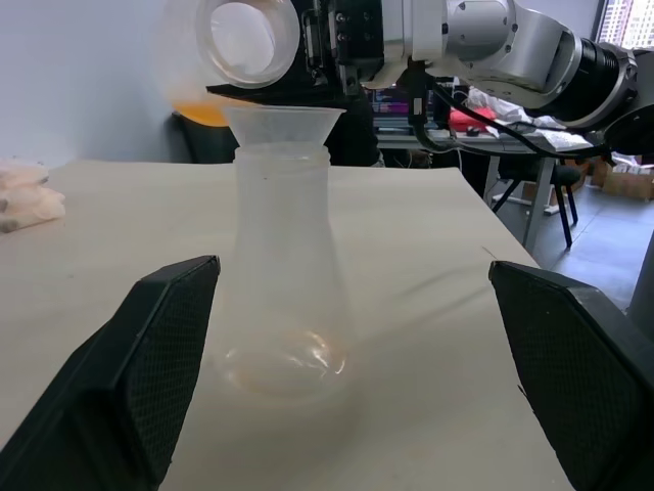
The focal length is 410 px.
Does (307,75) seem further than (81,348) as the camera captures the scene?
Yes

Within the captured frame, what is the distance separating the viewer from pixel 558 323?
0.073 metres

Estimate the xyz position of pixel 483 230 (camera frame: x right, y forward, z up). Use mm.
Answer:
(182, 465, 20)

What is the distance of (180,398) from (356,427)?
150 mm

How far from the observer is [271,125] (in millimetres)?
177

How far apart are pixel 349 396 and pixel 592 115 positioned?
0.268m

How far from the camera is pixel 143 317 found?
6.5cm

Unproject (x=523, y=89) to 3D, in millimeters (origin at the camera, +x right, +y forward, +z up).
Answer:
(139, 281, 112)

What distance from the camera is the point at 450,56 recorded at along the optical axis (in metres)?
0.253

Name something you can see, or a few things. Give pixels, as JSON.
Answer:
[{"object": "translucent bottle", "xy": [280, 276]}, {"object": "clear funnel", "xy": [282, 121]}, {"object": "orange liquid", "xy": [200, 108]}]

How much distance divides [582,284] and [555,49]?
0.261 m

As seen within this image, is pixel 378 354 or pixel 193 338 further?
pixel 378 354

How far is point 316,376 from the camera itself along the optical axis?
9.31 inches

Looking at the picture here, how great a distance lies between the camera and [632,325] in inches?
2.52

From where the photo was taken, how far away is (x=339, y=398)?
0.222 m

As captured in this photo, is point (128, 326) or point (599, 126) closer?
point (128, 326)

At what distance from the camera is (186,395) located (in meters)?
0.078

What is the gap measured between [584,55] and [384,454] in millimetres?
283
